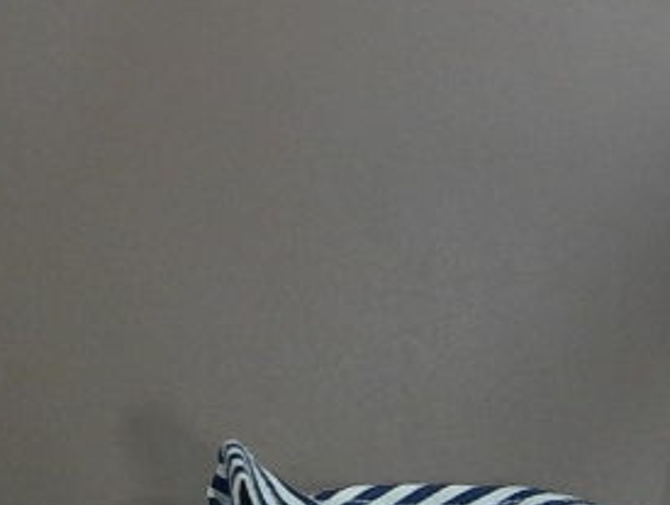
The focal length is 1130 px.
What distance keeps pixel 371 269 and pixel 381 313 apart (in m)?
0.014

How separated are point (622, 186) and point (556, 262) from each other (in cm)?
4.9

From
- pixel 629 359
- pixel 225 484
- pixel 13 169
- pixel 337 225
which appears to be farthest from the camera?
pixel 629 359

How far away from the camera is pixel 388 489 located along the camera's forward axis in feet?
0.907

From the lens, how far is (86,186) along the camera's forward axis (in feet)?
0.950

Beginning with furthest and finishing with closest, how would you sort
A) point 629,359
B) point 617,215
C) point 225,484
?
point 617,215 > point 629,359 > point 225,484

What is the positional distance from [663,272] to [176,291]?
6.56 inches

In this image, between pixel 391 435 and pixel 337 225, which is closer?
pixel 391 435

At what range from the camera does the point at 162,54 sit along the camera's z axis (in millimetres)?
326

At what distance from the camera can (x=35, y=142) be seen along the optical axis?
290 mm

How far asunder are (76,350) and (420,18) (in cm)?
18.2

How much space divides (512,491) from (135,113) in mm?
141

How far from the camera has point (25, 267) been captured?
0.880ft

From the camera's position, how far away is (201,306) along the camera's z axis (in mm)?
285

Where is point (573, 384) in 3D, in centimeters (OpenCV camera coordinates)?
(6.7, 3.7, 32.8)

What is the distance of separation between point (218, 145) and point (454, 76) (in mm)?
97

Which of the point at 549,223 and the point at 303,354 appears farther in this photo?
the point at 549,223

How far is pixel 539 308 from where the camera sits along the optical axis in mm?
338

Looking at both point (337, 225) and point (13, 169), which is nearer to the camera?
point (13, 169)

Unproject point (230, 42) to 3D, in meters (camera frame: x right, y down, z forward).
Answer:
(-0.031, -0.062, 0.342)

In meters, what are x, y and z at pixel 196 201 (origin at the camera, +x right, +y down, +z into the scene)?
(-0.037, -0.014, 0.303)

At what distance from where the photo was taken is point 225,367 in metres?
0.278

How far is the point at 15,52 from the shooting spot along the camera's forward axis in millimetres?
303
